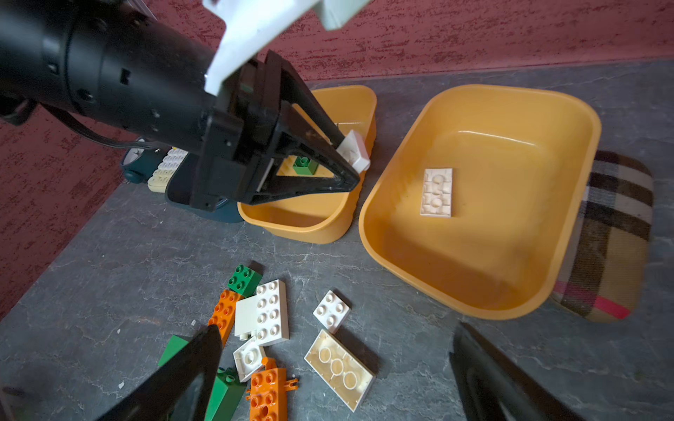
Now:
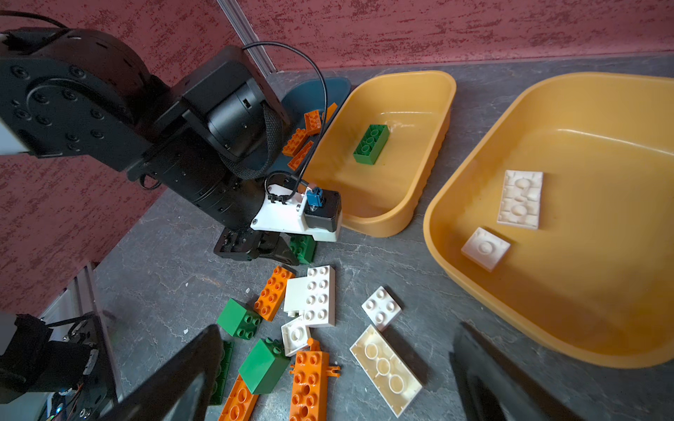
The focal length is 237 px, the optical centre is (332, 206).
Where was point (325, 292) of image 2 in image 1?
[276, 306]
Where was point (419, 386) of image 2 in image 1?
[371, 377]
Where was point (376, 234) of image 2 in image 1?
[321, 241]
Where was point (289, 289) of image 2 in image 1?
[238, 311]
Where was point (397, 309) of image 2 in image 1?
[346, 309]
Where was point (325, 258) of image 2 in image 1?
[274, 272]
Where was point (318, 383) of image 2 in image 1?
[276, 401]
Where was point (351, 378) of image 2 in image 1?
[310, 387]
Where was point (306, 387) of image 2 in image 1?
[265, 409]
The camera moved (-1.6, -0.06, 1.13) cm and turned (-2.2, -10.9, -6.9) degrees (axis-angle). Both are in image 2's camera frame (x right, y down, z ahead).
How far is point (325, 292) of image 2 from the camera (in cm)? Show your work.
Same point in image 1: (276, 306)
Lens distortion: small
Corrected for the turn = (276, 306) rotated by (2.2, 10.9, 6.9) degrees = (312, 288)
Disparity in x = 312 - 325 = -13 px
Pixels from centre = 312 - 332 = -20 px
Depth = (focal length · move right - pixels from centre · move ahead) / disparity = (237 · (-1.6) - (-20) · 1.13) / (-13) = (-379.2 - (-22.6)) / (-13) = -356.6 / (-13) = 27.4 cm
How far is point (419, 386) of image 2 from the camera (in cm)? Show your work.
Same point in image 1: (371, 377)
Lens distortion: small, but non-square pixels can throw off triangulation
Depth ≈ 20.1 cm
